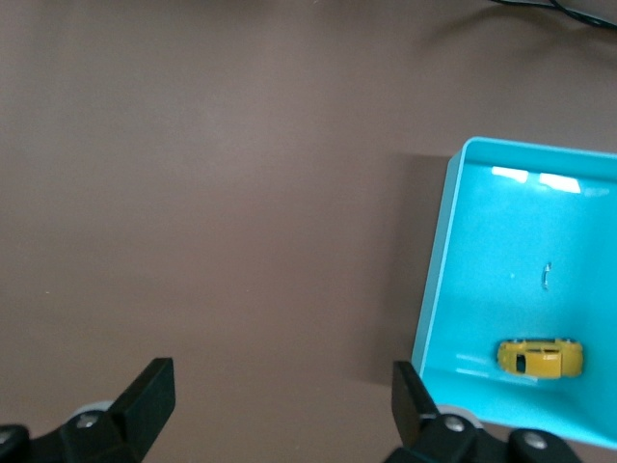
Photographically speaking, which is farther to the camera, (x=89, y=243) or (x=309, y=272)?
(x=89, y=243)

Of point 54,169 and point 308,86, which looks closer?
point 308,86

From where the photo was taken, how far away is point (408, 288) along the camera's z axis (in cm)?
52.6

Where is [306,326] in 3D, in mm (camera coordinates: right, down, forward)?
(-7, 137, 549)

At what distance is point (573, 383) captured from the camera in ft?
1.565

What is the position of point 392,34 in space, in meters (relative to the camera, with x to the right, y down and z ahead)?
(0.111, -0.268, 0.500)

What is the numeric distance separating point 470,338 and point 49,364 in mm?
663

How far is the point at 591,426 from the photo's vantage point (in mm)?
421

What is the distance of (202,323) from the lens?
1.865 ft

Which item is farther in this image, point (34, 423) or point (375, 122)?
point (34, 423)

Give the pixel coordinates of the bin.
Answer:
[440, 288]

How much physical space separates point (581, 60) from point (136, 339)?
74.2 centimetres

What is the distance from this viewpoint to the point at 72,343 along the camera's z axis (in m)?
0.599

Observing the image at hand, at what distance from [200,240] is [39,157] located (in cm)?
29.1

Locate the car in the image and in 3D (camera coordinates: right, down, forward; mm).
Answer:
(541, 358), at (295, 160, 473)

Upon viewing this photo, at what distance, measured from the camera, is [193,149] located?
0.547 metres

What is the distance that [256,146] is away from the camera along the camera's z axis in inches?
21.06

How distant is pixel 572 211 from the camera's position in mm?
490

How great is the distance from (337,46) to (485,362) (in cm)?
48.3
